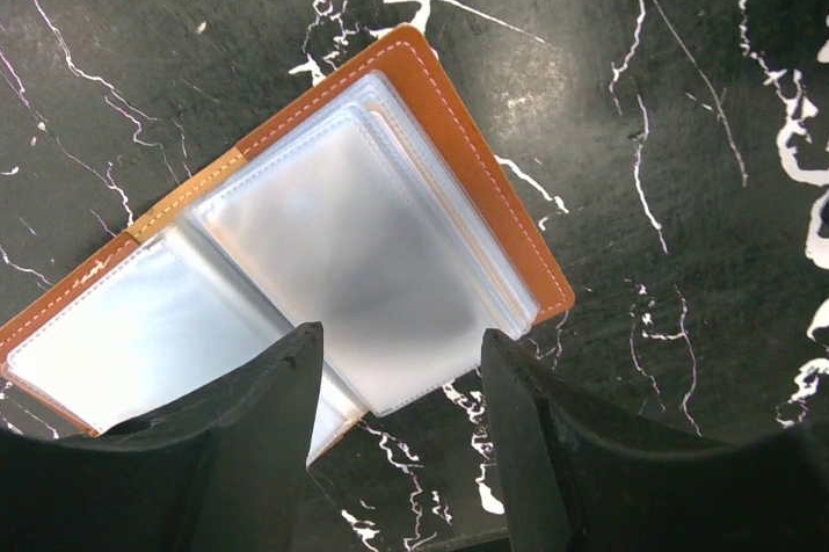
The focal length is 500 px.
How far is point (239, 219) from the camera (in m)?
0.142
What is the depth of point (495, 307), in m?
0.162
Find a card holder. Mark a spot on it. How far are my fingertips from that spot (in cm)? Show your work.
Where the fingertips would meet: pixel (399, 338), depth ≈ 14.9 cm
Card holder: pixel (353, 226), depth ≈ 14.5 cm
Forward = object depth − fingertip depth = 14.5 − 14.9 = -0.4 cm
Right of the fingertips ≈ -1.3 cm
Down from the fingertips ≈ -3.3 cm
Distance = √(forward² + right² + down²) = √((-0.4)² + (-1.3)² + (-3.3)²) = 3.6 cm
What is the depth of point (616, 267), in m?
0.167
